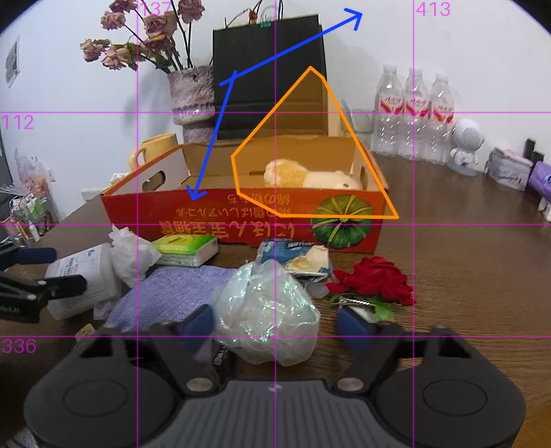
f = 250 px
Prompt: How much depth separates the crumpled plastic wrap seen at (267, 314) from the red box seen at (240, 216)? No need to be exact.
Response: 123 millimeters, approximately.

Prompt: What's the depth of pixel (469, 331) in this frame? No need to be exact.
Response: Depth: 162 millimeters.

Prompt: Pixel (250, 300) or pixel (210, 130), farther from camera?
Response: Pixel (210, 130) is deeper.

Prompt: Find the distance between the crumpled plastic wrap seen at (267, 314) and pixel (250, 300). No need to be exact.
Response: Looks like 12 millimeters.

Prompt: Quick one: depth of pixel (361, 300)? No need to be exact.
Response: That's 173 millimeters.

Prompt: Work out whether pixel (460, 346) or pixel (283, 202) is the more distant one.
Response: That would be pixel (283, 202).

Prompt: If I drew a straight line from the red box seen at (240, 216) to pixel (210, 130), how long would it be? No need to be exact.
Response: Around 474 millimeters, point to point.

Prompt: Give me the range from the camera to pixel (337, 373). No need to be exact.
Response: Estimated at 154 millimeters.

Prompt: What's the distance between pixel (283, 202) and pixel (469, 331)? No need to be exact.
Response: They're about 204 millimeters apart.

